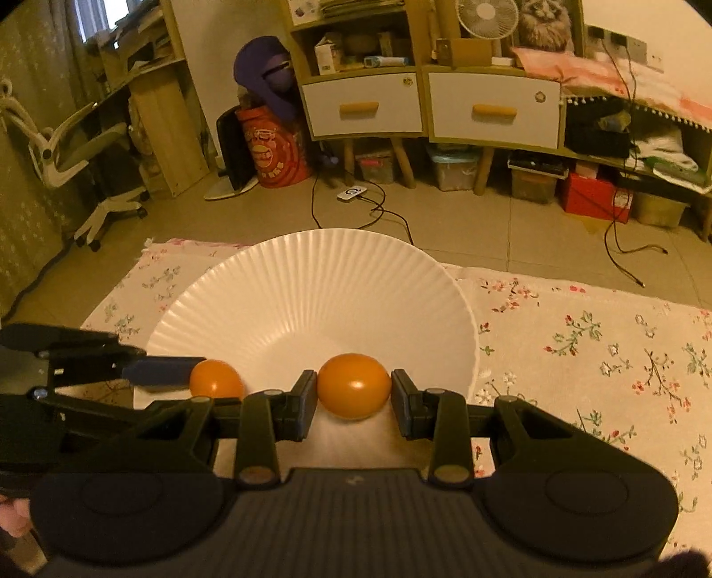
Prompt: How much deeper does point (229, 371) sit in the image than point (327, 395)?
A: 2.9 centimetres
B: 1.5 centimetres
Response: A

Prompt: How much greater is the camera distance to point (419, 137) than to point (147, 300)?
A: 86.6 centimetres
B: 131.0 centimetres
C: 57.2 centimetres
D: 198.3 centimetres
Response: C

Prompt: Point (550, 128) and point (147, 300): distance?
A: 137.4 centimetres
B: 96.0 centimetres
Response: B

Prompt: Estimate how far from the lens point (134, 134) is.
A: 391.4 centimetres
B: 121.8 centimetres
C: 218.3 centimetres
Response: B

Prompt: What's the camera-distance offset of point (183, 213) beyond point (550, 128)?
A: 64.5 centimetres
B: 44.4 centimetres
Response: A

